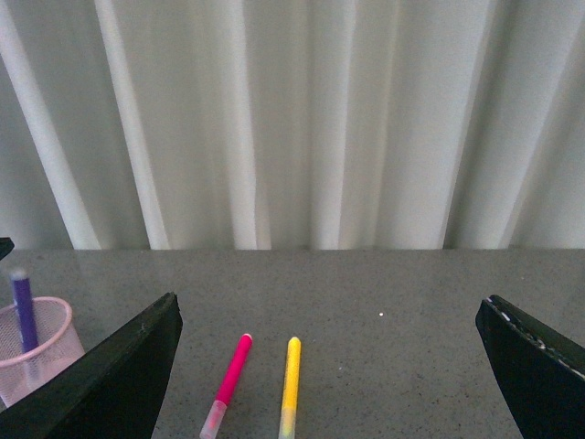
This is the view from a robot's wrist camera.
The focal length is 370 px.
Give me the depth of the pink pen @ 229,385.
0.395 meters or so.
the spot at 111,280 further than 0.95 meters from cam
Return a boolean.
False
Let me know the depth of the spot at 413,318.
About 0.493 meters from the camera.
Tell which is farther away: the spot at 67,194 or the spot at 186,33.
The spot at 67,194 is the more distant one.
